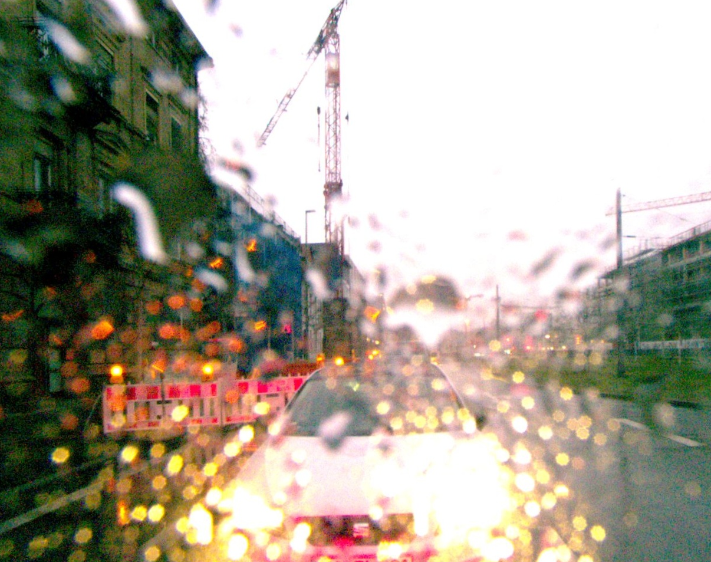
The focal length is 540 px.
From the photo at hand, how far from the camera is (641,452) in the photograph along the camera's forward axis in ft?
24.2

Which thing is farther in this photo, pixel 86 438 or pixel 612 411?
pixel 612 411

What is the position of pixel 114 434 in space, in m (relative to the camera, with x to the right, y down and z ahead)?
(-4.52, 2.99, 10.42)

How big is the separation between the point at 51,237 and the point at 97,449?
6.02m

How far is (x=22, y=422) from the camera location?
12.5m

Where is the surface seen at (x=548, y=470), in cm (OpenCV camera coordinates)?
(259, 252, 660)

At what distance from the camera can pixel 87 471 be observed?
8.14 metres

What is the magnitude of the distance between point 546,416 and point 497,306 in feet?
186

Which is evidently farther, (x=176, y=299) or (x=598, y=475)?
(x=176, y=299)

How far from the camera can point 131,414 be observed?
34.6 ft

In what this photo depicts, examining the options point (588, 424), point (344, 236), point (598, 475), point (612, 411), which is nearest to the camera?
point (598, 475)

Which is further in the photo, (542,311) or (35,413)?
(542,311)

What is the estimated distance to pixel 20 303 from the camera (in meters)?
13.8

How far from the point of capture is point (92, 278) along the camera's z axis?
55.3 ft

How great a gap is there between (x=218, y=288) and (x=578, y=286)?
20.6 m

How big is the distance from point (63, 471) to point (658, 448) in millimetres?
9008

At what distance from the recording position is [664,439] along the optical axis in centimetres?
828

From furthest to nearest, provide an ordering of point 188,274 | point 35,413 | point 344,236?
point 344,236 → point 188,274 → point 35,413

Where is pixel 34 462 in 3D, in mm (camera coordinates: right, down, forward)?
(-5047, 2940, 8762)

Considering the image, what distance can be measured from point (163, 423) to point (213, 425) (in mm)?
1424

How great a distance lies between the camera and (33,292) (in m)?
15.3

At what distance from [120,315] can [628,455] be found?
52.8 ft

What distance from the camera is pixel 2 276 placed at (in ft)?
43.7
